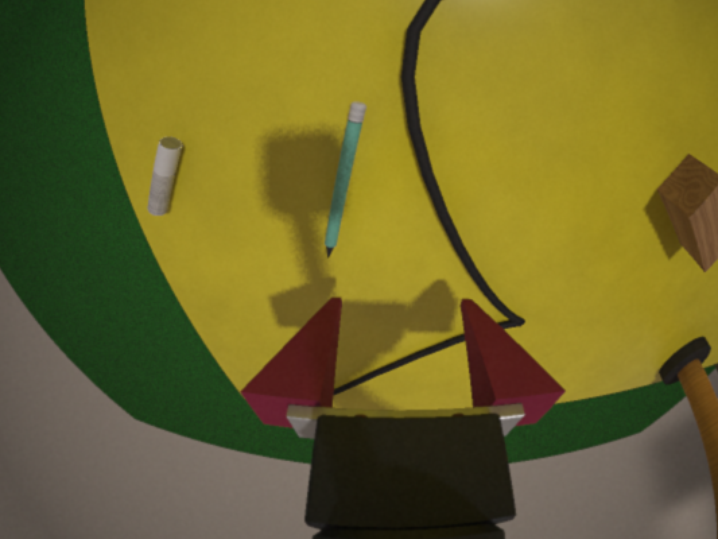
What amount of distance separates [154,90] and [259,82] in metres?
0.07

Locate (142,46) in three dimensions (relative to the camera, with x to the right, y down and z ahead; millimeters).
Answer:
(-122, -120, 109)

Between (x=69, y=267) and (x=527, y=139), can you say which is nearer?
(x=527, y=139)

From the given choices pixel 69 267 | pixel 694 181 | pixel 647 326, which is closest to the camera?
pixel 694 181

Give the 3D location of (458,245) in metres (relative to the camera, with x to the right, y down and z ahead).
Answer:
(0.057, -0.013, 0.170)

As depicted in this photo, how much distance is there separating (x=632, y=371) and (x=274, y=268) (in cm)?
42.5

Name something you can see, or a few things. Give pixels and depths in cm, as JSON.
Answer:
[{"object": "battery", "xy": [163, 174], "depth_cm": 14.8}, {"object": "block", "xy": [698, 210], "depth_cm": 9.7}, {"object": "pen", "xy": [344, 173], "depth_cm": 14.8}]

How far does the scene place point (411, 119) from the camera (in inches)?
5.02

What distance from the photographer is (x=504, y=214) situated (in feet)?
0.53

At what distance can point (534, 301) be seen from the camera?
201 millimetres

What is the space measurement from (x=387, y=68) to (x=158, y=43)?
0.12m

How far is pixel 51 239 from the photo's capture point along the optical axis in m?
1.46

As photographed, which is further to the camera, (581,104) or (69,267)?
(69,267)

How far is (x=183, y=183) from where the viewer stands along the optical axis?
166 mm

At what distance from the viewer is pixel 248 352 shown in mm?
278

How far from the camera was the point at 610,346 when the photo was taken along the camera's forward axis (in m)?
0.23

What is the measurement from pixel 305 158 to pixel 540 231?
0.14 meters

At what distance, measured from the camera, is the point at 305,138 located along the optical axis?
14.4 centimetres
